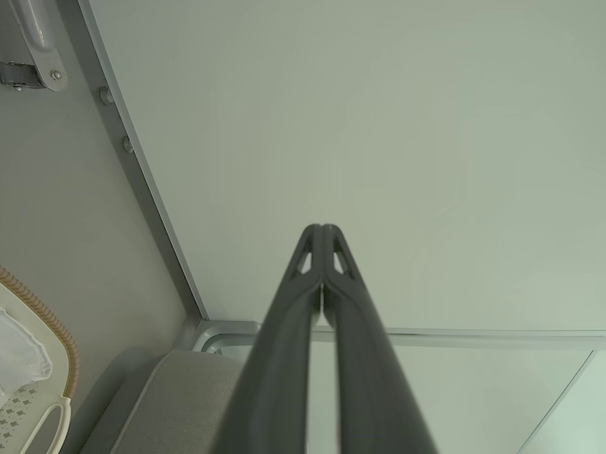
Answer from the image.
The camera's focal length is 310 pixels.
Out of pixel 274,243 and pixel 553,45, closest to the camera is pixel 553,45.
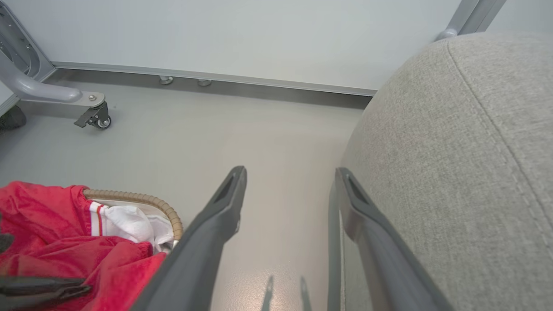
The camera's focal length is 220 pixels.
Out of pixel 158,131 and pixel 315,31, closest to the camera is pixel 315,31.
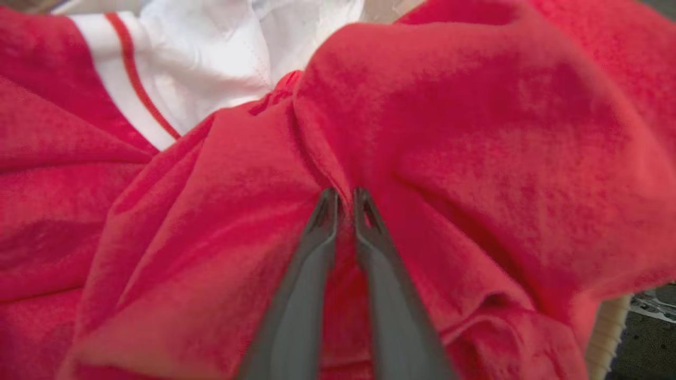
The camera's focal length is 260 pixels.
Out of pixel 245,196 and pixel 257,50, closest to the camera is pixel 245,196.
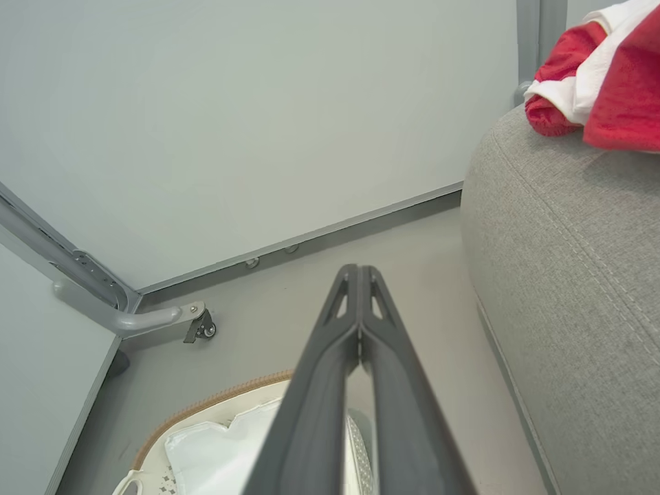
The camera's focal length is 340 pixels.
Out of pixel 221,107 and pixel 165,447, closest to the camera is pixel 165,447.
